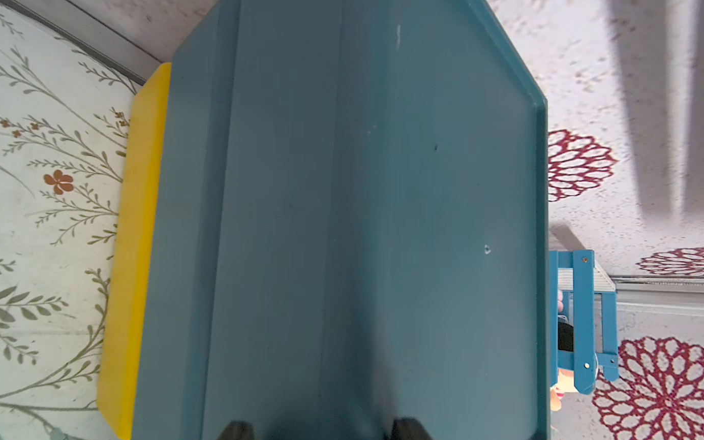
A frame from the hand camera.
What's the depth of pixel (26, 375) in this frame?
18.5 cm

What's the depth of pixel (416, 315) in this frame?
11.2 cm

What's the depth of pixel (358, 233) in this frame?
8.5 cm

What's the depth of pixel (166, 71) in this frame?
18.8 cm

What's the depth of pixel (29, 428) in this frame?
18.3 cm

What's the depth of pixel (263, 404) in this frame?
8.8 cm

